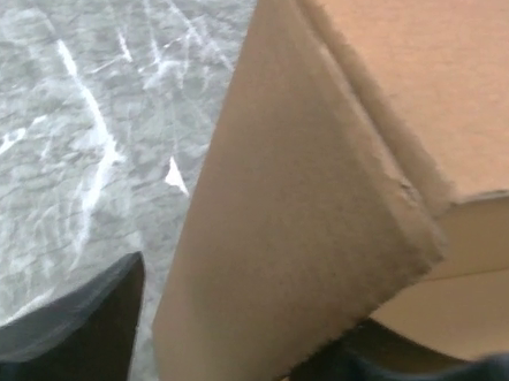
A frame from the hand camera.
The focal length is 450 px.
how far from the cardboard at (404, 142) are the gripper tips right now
9.6 centimetres
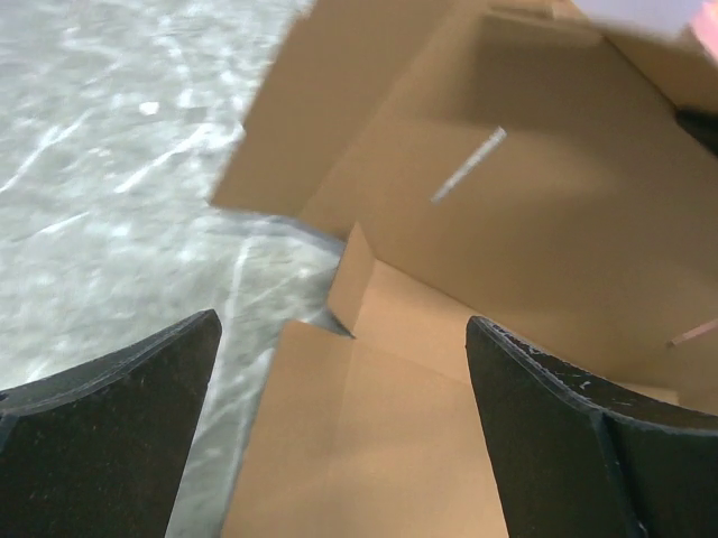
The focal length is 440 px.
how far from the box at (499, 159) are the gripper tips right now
16.0 centimetres
